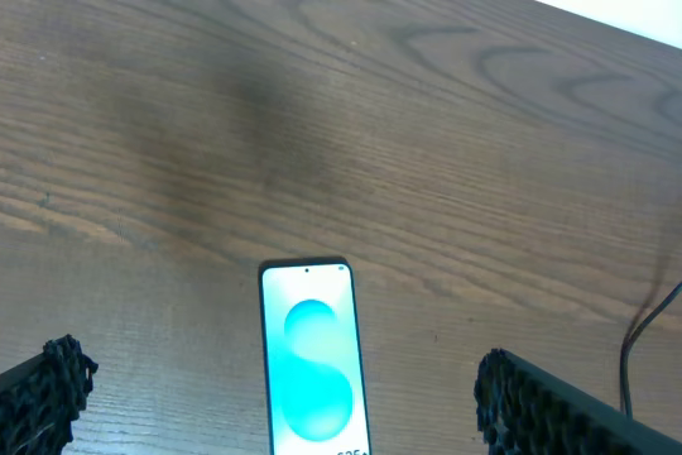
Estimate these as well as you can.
1. What is the forward (approach-axis) distance from the jaw tips to the phone? Measure in centimeters.
17.2 cm.
2. Is the phone left or right of the gripper, and by how much? Measure in centimeters.
2.2 cm to the right.
